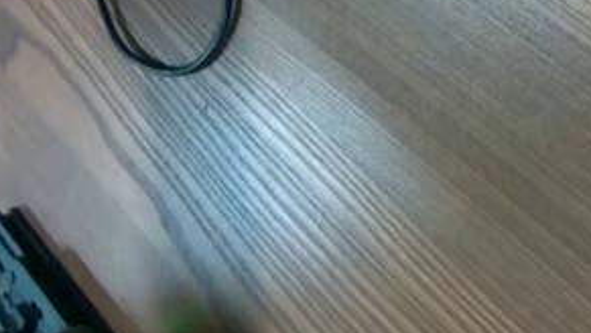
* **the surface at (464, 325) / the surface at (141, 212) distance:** 23.9 centimeters
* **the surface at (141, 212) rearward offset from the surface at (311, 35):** 11.0 centimeters
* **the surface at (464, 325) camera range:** 31.9 centimeters
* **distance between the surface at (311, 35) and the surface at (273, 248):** 12.5 centimeters
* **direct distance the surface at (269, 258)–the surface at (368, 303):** 7.1 centimeters
